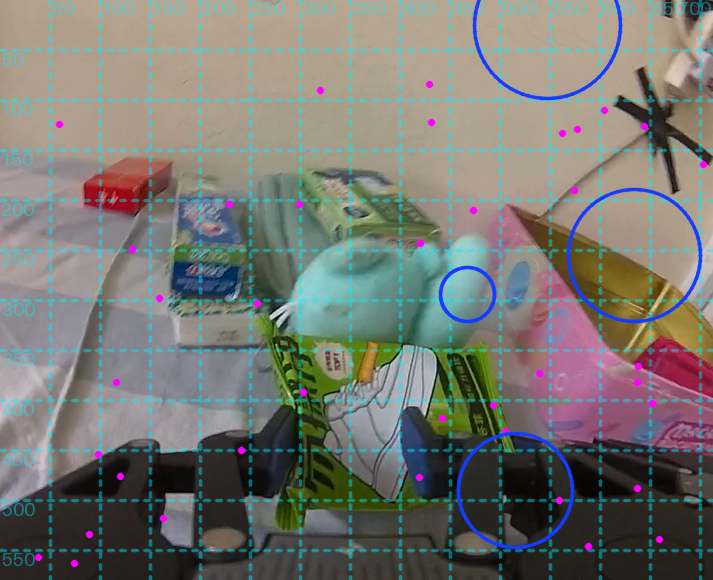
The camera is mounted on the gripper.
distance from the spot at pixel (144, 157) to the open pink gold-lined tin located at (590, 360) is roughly 456 mm
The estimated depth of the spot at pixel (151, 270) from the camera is 277 mm.
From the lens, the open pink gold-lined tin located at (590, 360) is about 237 mm away.
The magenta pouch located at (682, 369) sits 317 mm from the camera.
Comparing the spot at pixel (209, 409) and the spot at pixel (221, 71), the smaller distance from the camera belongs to the spot at pixel (209, 409).
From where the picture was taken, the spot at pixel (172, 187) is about 400 mm away.
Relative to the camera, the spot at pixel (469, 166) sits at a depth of 465 mm.
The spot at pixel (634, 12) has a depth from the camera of 355 mm.
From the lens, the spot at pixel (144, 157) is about 415 mm away.
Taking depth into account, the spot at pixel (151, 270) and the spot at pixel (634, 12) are 583 mm apart.
